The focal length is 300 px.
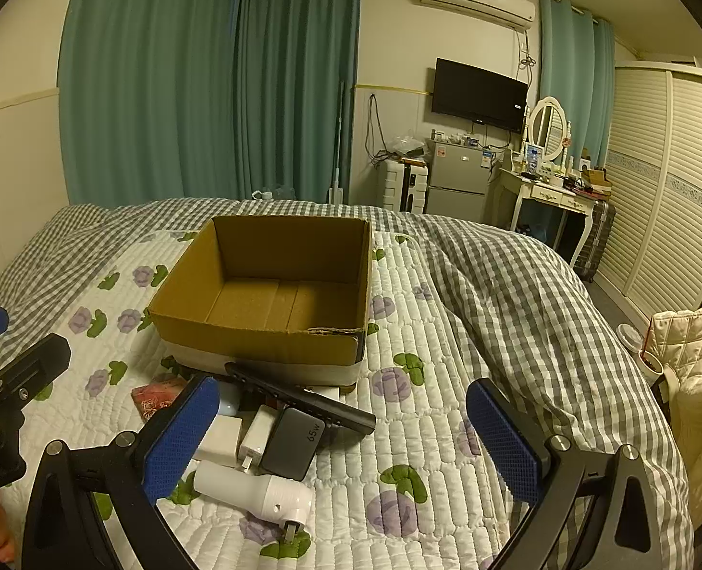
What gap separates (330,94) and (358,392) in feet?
7.297

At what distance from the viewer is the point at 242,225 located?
0.386m

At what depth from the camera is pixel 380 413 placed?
0.287 metres

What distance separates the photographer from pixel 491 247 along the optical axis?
17.08 inches

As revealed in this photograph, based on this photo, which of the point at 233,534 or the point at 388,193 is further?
the point at 388,193

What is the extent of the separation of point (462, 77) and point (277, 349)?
2244 millimetres

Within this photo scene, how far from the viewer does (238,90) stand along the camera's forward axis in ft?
5.944

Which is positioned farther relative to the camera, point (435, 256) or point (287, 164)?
point (287, 164)

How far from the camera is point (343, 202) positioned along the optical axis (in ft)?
7.569

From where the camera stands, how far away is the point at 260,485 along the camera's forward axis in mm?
190

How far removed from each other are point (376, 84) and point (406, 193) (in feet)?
2.976

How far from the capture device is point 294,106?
195.4 centimetres

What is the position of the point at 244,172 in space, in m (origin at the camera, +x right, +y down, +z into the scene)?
(-0.852, -0.913, 2.170)

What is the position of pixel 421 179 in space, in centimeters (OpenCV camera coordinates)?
(44.4, -66.0, 174.3)

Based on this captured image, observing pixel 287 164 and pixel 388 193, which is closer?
pixel 388 193

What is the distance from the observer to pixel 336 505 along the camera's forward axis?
20.9cm

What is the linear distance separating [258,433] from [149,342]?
0.714ft

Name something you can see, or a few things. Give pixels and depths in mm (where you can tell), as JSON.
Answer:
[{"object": "white angled plug", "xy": [253, 495], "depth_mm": 182}, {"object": "empty open cardboard box", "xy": [268, 300], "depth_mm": 417}, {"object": "grey checked cover", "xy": [513, 296], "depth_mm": 348}, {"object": "red patterned card case", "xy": [157, 396], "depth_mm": 257}, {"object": "black comb-like bar", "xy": [297, 396], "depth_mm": 249}, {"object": "cream jacket", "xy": [700, 401]}]
